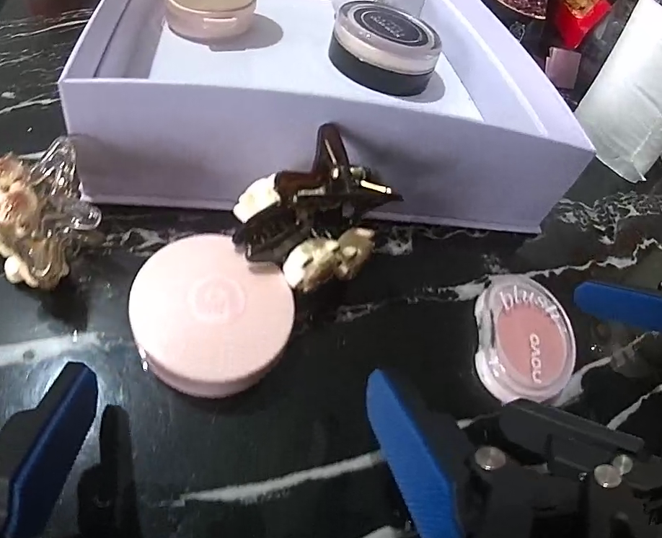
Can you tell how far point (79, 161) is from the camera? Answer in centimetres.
Estimated at 14.0 cm.
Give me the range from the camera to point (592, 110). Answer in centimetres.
Close to 28.4 cm.
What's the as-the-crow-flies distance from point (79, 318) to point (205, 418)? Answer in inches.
Close to 2.2 in.
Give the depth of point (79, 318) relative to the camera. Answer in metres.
Roughly 0.134 m.
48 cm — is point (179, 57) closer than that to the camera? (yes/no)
Yes.
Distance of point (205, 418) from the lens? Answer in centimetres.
About 13.0 cm.
